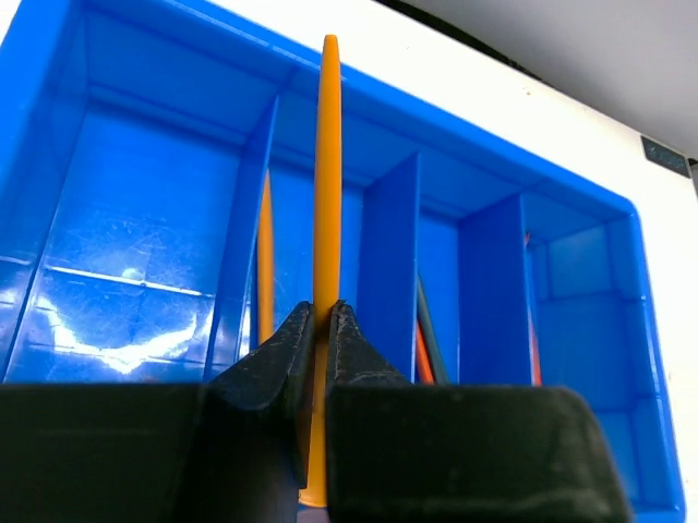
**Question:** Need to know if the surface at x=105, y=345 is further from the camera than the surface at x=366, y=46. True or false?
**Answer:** False

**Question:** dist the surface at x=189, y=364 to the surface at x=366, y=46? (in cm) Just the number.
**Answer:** 26.2

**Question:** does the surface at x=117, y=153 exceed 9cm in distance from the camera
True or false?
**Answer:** True

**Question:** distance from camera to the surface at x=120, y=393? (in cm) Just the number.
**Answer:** 3.4

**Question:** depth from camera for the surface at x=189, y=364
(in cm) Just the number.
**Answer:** 20.5

